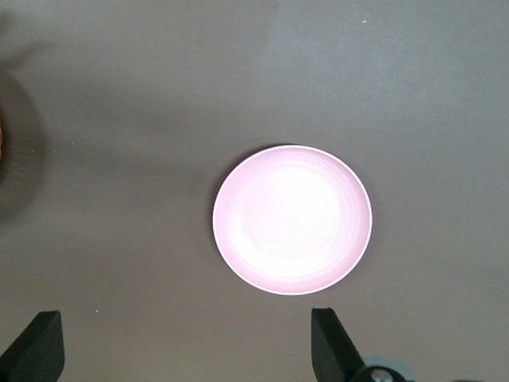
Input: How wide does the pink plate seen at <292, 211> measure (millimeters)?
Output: The pink plate seen at <292, 211>: about 197 mm.
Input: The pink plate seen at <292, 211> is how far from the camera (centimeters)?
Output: About 54.2 cm.
